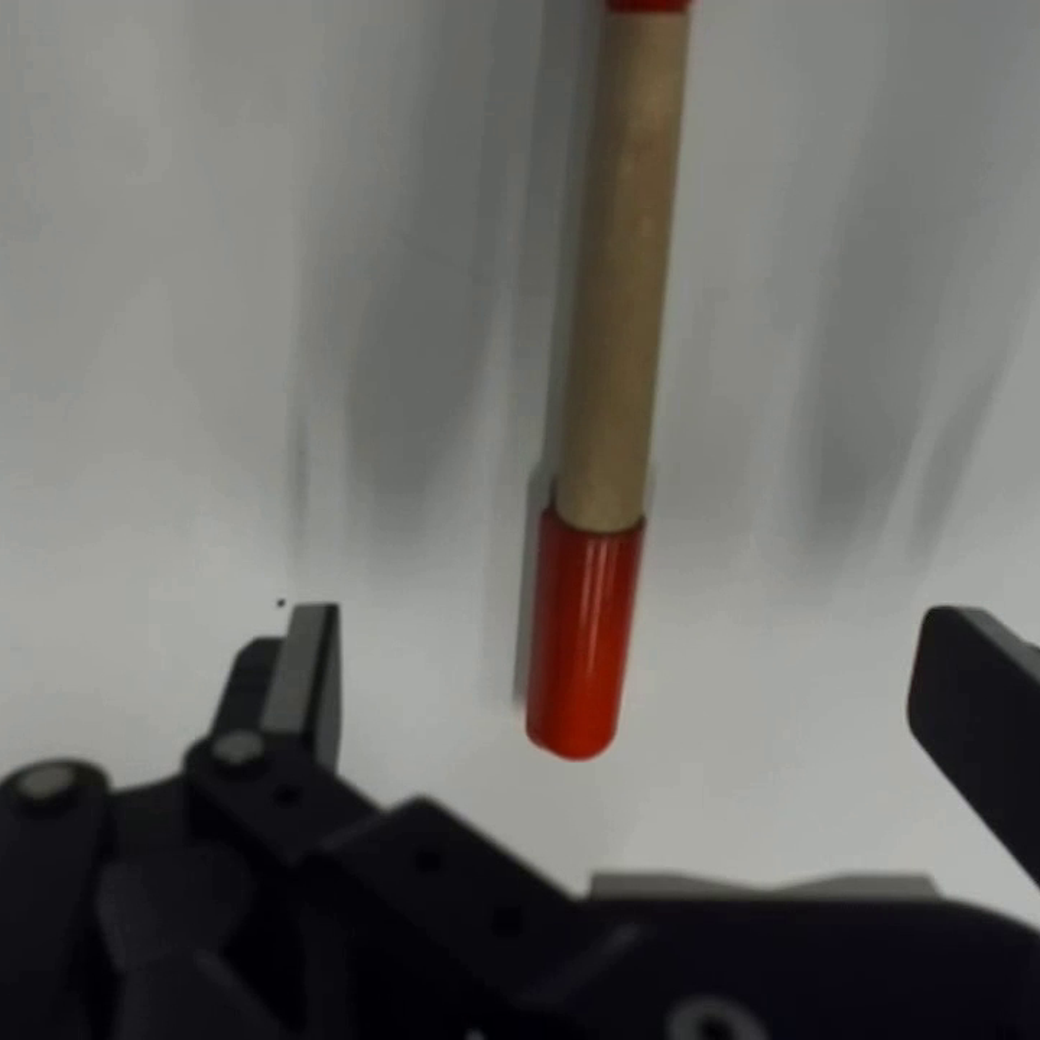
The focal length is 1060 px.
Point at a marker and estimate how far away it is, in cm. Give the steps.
Position in the image: (623, 288)
Endpoints: (565, 372), (656, 383)
Size in pixels = sqrt((656 - 565)^2 + (383 - 372)^2) = 92 px
True size: about 1.4 cm
Distance = focal length * true size / size in pixels = 1060 * 1.4 / 92 = 16.1 cm
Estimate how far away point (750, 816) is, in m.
0.218
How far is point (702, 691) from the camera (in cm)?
20.3
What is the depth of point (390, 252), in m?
0.164
